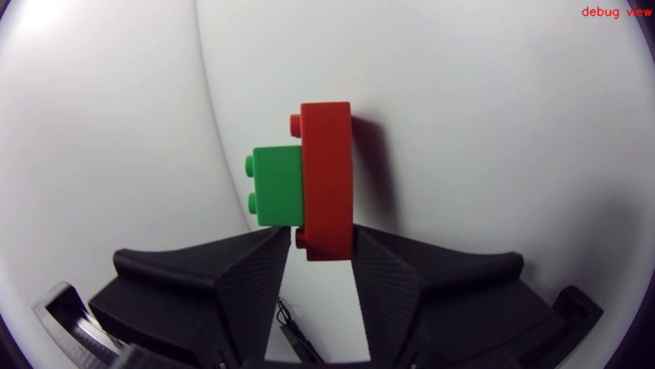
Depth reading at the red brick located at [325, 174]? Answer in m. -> about 0.096 m
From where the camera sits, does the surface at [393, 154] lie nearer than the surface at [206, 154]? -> yes
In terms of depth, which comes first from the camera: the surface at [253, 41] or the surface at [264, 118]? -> the surface at [253, 41]
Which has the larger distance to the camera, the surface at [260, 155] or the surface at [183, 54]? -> the surface at [183, 54]
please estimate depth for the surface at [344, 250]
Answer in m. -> about 0.098 m
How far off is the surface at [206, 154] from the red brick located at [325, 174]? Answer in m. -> about 0.627 m
